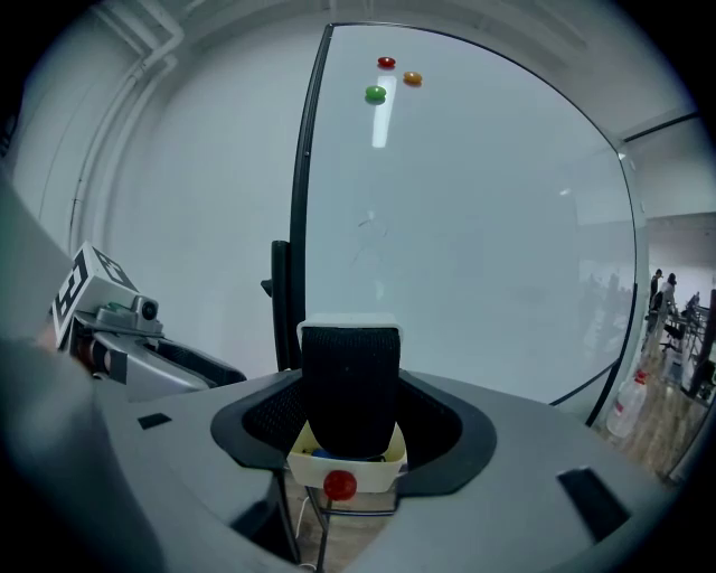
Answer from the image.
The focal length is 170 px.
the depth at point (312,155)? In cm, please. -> 17.7 cm
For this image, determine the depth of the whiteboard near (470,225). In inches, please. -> 6.9 in
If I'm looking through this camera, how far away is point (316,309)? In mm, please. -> 198 mm
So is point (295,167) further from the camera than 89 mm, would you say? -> Yes
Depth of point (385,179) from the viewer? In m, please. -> 0.176 m
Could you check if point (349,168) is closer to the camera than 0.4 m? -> Yes
